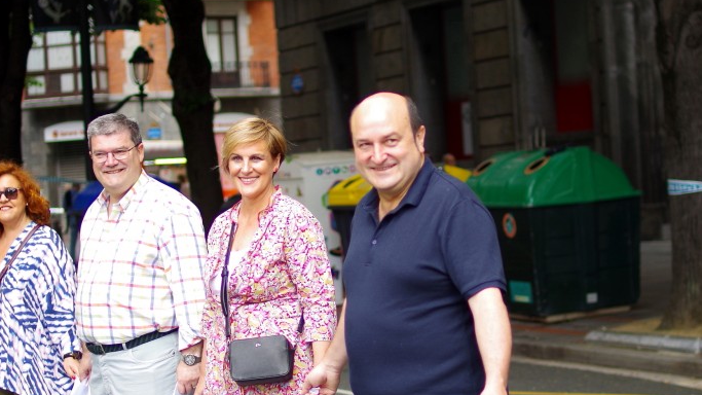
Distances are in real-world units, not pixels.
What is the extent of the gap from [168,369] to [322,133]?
2517cm

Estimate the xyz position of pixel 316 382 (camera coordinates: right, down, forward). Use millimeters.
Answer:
(-118, 623, 4475)

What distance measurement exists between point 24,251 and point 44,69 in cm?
4889

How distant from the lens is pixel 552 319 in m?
13.4

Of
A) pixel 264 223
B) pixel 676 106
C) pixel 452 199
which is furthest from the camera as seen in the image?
pixel 676 106

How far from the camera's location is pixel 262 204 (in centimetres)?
485

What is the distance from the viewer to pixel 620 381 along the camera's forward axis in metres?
10.7

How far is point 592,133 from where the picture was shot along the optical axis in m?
23.0

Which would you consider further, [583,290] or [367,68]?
[367,68]

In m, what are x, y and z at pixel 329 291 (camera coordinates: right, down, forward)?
(-0.08, 0.34, 4.76)

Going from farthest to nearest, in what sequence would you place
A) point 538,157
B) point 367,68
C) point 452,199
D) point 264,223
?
1. point 367,68
2. point 538,157
3. point 264,223
4. point 452,199

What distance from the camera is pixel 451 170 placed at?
1569cm

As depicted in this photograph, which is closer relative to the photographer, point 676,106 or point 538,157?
point 676,106

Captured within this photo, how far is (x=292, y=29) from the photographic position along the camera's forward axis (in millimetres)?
31065

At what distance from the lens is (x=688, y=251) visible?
11620 millimetres

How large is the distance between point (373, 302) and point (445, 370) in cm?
30

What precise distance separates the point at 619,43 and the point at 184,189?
604 inches

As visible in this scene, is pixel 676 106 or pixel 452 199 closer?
pixel 452 199

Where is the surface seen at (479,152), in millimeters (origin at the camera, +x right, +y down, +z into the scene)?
(2450, -853, 25084)

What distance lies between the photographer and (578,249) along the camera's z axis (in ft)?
43.8

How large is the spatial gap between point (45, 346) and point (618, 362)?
666cm

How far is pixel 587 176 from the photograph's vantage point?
1349 cm
